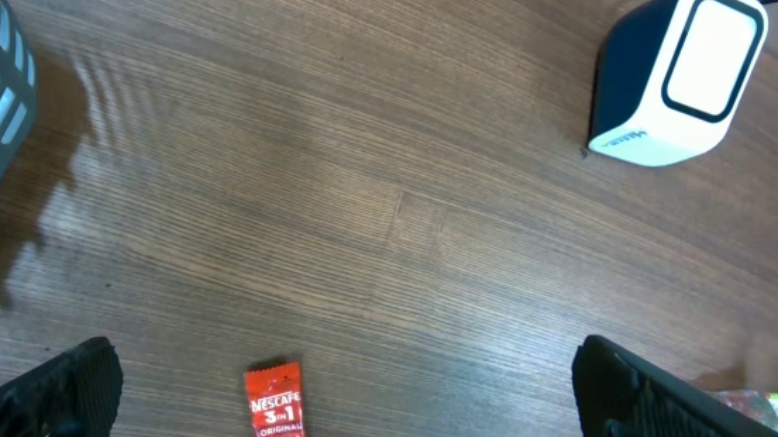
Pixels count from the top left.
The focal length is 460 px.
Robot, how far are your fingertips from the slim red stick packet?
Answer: roughly 211 mm
